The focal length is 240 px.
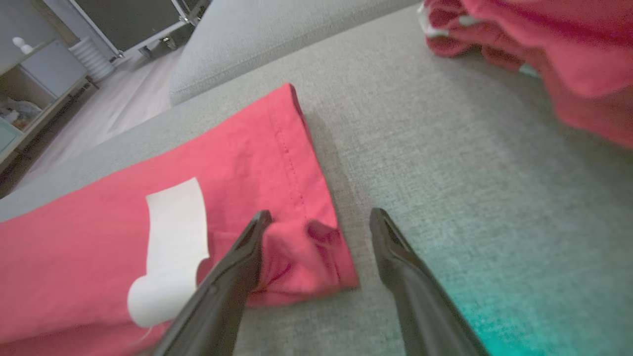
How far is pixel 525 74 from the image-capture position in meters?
0.120

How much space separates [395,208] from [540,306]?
0.176 ft

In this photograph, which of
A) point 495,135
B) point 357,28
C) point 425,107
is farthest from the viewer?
point 357,28

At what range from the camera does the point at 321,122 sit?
14.7 cm

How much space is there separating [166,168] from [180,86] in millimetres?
374

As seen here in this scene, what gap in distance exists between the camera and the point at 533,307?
6.9 centimetres

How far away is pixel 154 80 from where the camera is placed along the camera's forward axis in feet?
5.744

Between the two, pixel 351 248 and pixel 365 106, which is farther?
pixel 365 106

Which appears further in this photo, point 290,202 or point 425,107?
point 425,107

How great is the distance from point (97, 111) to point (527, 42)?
2.544m

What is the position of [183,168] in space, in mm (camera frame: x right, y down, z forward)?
(-78, -17, 142)

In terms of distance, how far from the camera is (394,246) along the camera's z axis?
82 mm

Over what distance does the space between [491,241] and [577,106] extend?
4.8 cm

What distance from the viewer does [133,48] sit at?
203.0 centimetres

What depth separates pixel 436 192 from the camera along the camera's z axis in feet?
0.321

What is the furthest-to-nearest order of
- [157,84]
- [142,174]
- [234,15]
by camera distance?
1. [157,84]
2. [234,15]
3. [142,174]

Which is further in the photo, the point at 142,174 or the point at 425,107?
the point at 142,174

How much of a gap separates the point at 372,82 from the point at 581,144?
0.359ft

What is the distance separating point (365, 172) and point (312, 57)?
16.1 centimetres

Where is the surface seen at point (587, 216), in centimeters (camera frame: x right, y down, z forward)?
(9.1, 0.7, 7.7)

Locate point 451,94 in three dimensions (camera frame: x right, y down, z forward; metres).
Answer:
(0.072, -0.055, 0.129)

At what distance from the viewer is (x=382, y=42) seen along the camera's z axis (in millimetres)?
195

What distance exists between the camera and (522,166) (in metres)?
0.094
